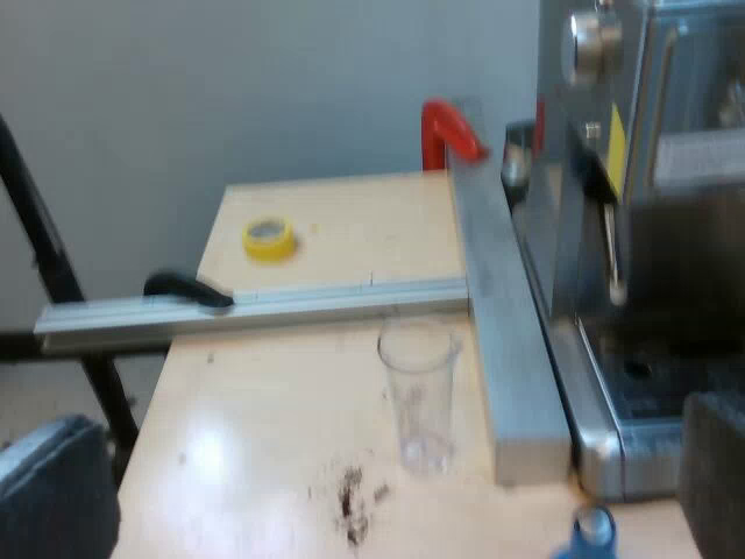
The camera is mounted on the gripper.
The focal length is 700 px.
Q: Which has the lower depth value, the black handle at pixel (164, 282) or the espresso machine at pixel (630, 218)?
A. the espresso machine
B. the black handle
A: A
